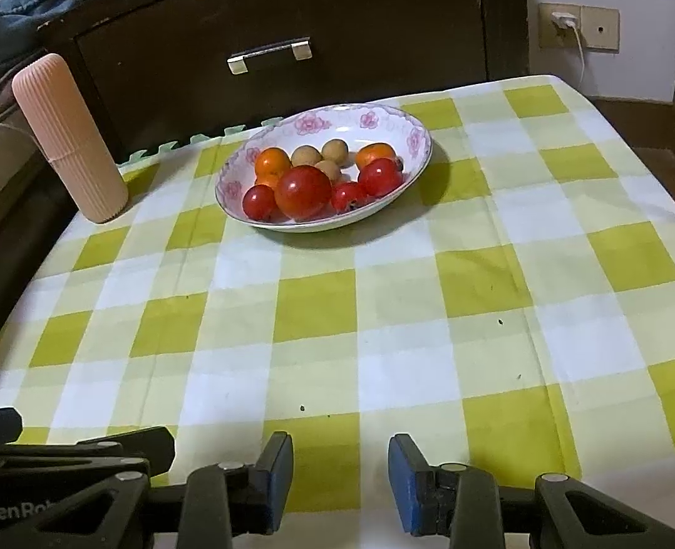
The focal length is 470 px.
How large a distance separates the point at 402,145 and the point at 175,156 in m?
0.272

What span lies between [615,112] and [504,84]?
1.838 feet

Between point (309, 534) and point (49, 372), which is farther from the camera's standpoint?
point (49, 372)

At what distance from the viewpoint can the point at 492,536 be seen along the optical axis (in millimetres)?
64

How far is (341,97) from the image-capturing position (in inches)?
19.47

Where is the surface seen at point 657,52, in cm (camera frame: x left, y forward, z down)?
(-64.6, 71.6, -48.4)

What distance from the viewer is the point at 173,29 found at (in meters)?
0.442

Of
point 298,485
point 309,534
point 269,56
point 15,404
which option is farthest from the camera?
point 269,56

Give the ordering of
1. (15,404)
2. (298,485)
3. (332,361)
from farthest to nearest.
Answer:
(15,404) → (332,361) → (298,485)

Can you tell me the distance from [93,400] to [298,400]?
5.98 inches

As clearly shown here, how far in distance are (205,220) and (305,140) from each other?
4.80 inches

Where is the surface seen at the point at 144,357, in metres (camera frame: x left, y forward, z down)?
(0.137, 0.306, 0.056)

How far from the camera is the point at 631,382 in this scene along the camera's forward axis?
214 millimetres

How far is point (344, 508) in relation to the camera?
0.207 m

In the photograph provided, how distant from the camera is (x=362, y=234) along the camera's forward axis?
1.142ft

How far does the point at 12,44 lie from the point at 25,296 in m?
0.326

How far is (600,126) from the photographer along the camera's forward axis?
376 mm

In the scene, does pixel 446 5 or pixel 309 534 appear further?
pixel 446 5

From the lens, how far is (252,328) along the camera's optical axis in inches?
12.08

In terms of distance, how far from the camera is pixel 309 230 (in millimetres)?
332

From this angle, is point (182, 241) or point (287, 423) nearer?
point (287, 423)

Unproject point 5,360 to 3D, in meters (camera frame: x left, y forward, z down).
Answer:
(0.295, 0.334, 0.065)

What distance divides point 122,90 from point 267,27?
0.195 m
